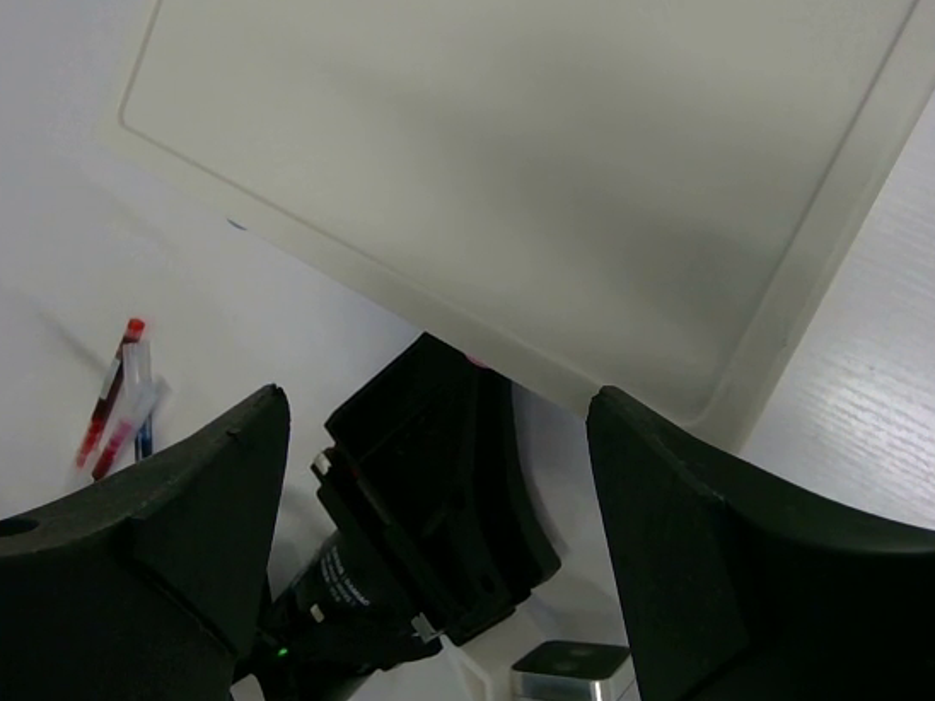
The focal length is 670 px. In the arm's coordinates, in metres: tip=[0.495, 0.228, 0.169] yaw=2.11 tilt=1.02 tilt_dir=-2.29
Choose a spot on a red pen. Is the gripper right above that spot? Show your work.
Red pen: pixel (133, 333)
Spot straight below the gripper: (477, 396)
Offset right in the image ≈ -0.319 m
Offset up in the image ≈ 0.029 m
Image right, in the arm's axes = (cos(yaw), sin(yaw)) = (cos(2.11), sin(2.11)) = (-0.513, 0.858)
Image up, in the arm's axes = (-sin(yaw), cos(yaw)) = (-0.858, -0.513)
Move = offset right * image right + offset up * image up = -0.319 * (-0.513, 0.858) + 0.029 * (-0.858, -0.513) = (0.139, -0.289) m
Goal = tip + move = (0.495, 0.228) + (0.139, -0.289) = (0.634, -0.061) m
Distance to move = sqrt(0.139^2 + (-0.289)^2) = 0.321 m
Lined up (within 0.02 m)? 0.321 >= 0.02, so no
